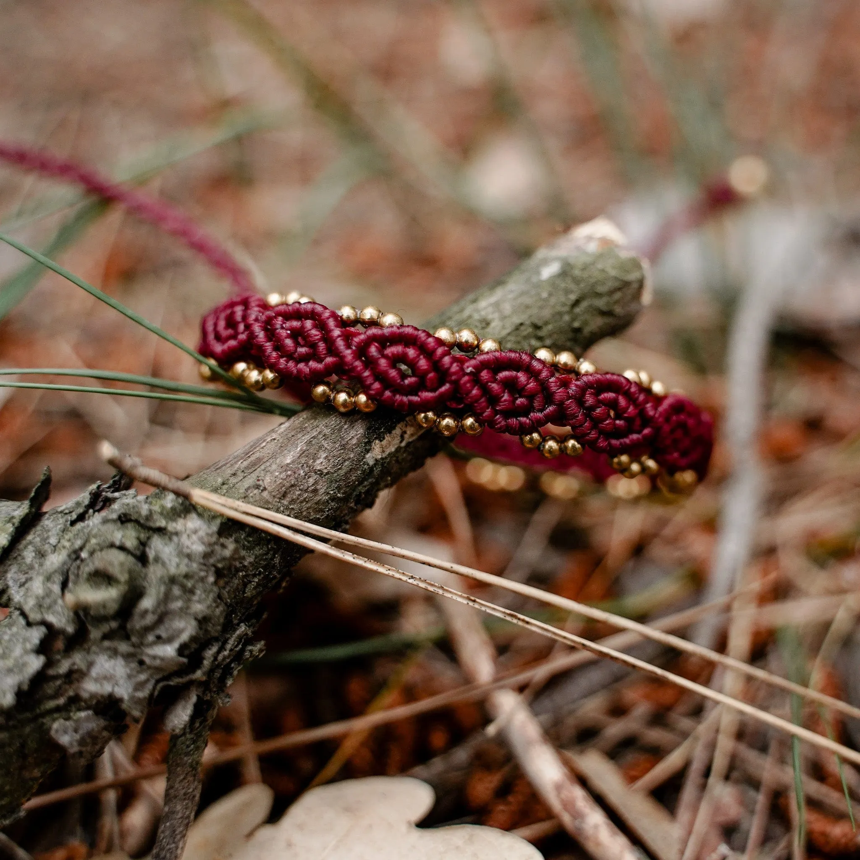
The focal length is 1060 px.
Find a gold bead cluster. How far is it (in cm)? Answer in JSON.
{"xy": [247, 376], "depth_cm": 12.7}
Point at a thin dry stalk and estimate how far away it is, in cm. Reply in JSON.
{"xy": [370, 719], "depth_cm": 13.1}
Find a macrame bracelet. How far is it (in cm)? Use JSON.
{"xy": [460, 382], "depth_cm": 12.2}
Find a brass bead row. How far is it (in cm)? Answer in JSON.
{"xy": [656, 471], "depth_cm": 13.6}
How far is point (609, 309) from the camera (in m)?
0.13
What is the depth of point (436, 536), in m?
0.16
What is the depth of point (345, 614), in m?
0.15
